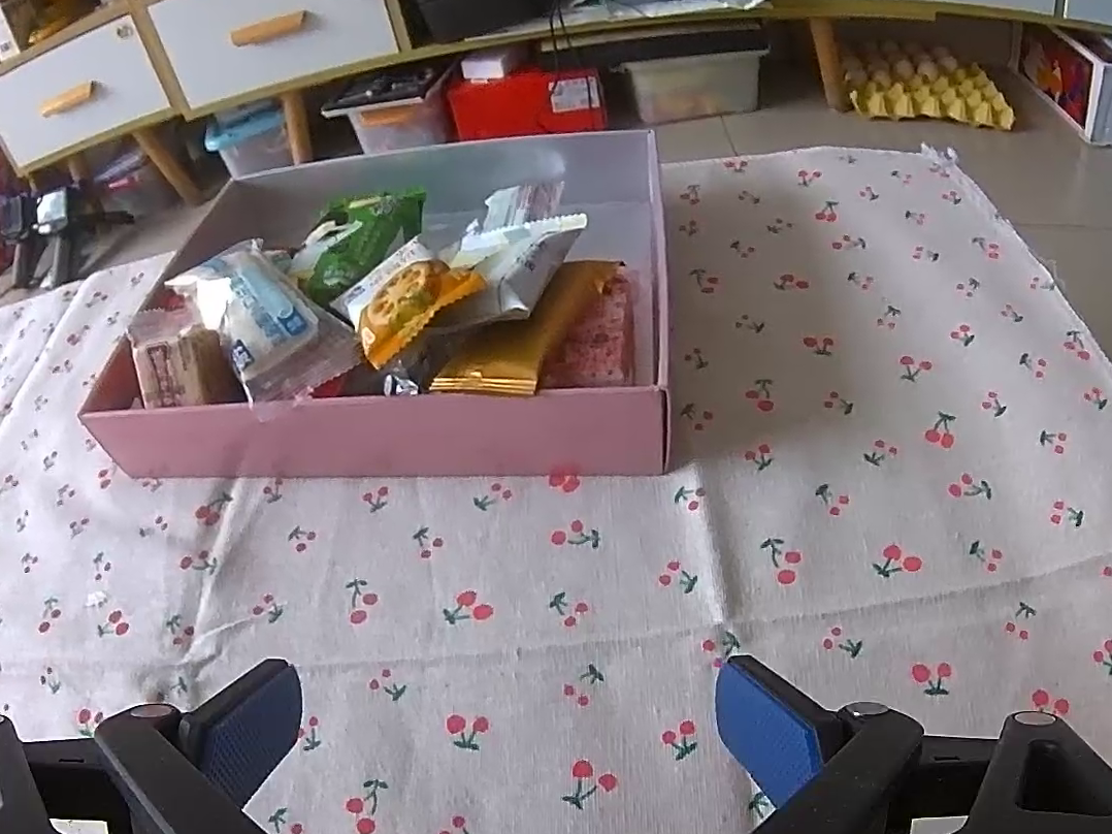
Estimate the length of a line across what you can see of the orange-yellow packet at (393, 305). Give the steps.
Physical size: about 4.2 cm
Opposite edges: (357, 335), (445, 264)
Apparent size = sqrt((445 - 357)^2 + (335 - 264)^2) = 113 px
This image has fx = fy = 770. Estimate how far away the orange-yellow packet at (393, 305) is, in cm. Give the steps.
Distance from the camera = focal length * physical size / apparent size = 770 * 4.2 / 113 = 28.6 cm
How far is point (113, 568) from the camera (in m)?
0.300
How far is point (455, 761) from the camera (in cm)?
22.8
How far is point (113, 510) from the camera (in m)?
0.322
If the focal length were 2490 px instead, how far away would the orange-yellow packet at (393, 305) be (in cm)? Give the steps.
Distance from the camera = focal length * physical size / apparent size = 2490 * 4.2 / 113 = 92.5 cm
